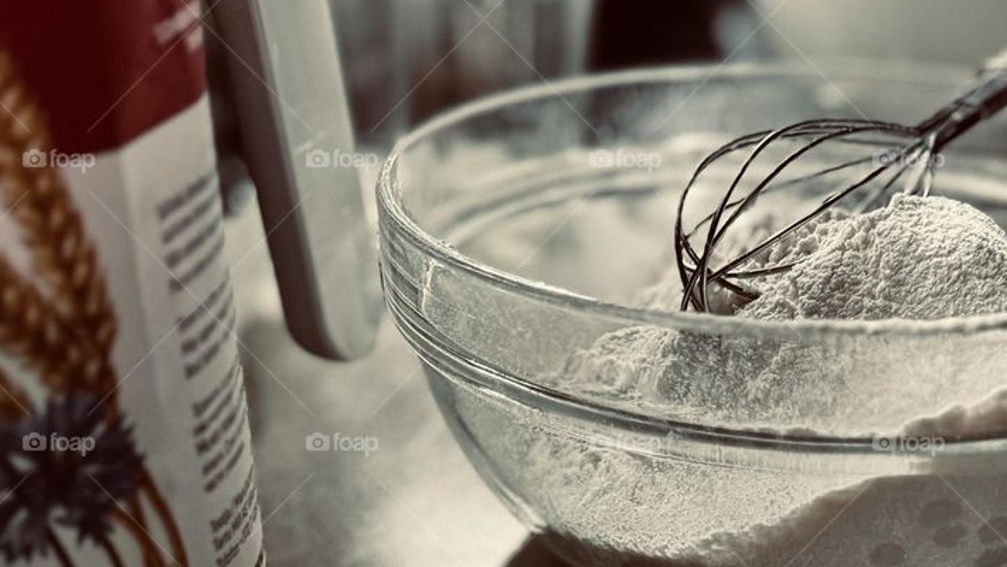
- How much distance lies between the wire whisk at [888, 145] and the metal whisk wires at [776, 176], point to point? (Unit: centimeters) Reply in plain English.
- distance from the wire whisk at [888, 145] to the metal whisk wires at [776, 176] is roughly 4.5cm
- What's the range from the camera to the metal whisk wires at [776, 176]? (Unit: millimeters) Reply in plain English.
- The z-distance from the camera to the metal whisk wires at [776, 176] is 656mm.
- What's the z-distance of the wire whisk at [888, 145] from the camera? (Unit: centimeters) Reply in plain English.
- Looking through the camera, the wire whisk at [888, 145] is about 68.0cm away.
